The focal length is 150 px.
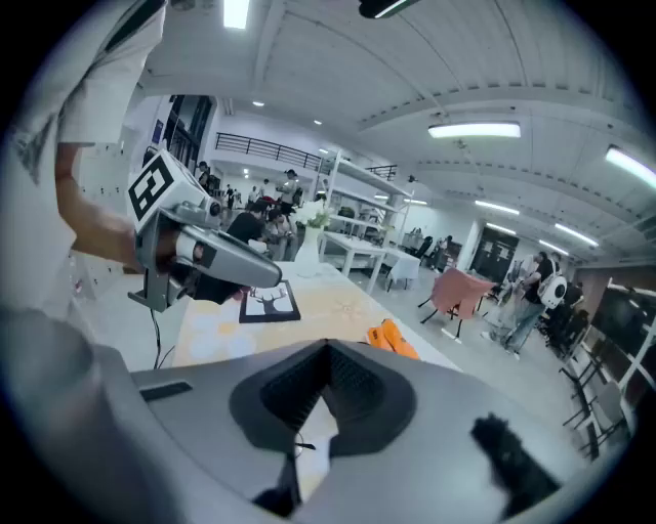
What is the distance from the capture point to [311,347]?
96 mm

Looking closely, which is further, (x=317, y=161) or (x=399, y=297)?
(x=317, y=161)

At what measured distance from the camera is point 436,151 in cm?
245.4

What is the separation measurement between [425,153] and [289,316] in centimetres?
413.0

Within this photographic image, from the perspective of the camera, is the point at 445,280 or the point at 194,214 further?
the point at 445,280

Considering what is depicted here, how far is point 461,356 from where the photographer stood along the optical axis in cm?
132.2

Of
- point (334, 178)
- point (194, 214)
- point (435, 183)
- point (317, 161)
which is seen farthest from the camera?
point (317, 161)

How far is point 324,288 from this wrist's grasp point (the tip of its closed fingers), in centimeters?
49.3

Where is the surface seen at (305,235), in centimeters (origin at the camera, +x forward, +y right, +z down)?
(62.3, -9.8, -11.1)

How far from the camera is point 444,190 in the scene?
418.7 cm

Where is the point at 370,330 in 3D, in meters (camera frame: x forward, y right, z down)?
(0.356, 0.100, 0.167)

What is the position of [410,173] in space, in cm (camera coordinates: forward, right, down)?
(338.7, 208.3, -231.4)

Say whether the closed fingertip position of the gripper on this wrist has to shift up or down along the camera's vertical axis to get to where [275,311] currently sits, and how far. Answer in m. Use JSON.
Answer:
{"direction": "down", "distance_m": 0.080}

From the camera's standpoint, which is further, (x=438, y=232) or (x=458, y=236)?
(x=438, y=232)

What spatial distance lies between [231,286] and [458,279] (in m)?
2.113

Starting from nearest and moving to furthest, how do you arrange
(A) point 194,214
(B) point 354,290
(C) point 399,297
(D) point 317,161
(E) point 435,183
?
(A) point 194,214 → (B) point 354,290 → (C) point 399,297 → (E) point 435,183 → (D) point 317,161

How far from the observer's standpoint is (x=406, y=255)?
272.7 cm

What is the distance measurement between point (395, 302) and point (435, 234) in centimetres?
454.2

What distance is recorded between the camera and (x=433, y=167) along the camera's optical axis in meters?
2.971

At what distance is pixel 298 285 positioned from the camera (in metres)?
0.577

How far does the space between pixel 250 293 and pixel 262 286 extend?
34.0 centimetres

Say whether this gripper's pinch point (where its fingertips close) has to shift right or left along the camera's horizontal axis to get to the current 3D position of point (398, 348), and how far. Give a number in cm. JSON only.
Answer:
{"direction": "right", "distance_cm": 14.7}

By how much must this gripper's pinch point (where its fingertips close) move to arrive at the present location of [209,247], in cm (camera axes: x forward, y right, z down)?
(1.4, -10.4, -6.7)

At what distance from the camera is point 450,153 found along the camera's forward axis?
2.251m

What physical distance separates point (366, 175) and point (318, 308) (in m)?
2.645

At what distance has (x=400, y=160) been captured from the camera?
3.352 m

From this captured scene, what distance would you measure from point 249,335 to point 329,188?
2.261 m
